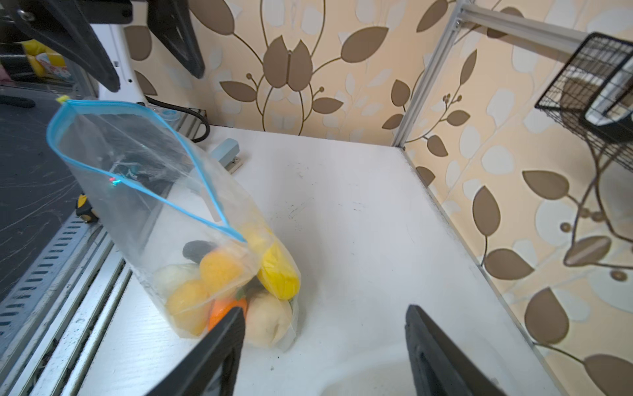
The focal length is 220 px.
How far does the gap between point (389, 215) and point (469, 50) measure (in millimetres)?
503

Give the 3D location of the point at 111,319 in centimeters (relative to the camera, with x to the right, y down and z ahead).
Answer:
(-30.5, 17.0, 31.5)

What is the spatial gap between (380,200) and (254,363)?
1.487 ft

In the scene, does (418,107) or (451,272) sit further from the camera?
(418,107)

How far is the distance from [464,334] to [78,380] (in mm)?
575

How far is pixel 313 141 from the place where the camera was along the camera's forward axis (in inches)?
30.09

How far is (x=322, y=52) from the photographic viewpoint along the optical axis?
0.68 metres

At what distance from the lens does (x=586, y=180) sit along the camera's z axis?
0.39m

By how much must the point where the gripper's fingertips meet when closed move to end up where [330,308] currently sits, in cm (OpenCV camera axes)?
(1.1, 14.0, 29.4)

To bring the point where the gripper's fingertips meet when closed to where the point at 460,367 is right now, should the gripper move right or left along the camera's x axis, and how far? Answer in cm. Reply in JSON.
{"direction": "right", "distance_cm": 4.0}

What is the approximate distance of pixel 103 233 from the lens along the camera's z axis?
387 millimetres

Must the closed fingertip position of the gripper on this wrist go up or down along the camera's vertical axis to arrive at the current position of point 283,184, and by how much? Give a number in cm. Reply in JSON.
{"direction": "up", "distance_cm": 6.9}

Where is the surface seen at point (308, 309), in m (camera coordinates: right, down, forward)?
(-0.028, 0.188, 0.378)

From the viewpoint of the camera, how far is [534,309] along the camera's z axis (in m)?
0.45

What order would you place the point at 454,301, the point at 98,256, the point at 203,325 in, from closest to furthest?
1. the point at 203,325
2. the point at 98,256
3. the point at 454,301

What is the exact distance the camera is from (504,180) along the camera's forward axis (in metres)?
0.52

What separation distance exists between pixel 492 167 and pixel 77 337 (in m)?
0.82

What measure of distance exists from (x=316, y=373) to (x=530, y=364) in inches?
15.59

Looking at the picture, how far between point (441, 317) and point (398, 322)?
0.310ft

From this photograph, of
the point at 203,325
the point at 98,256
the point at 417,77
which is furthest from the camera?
the point at 417,77

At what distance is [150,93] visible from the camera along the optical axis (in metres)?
0.68

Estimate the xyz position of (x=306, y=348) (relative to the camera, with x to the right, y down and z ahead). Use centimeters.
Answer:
(-2.8, 22.4, 33.8)

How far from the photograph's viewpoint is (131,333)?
306 millimetres

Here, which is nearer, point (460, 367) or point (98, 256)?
point (460, 367)

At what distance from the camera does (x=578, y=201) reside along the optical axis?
1.299ft

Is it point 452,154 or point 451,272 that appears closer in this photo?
point 451,272

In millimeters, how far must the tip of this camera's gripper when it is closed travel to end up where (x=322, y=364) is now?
301
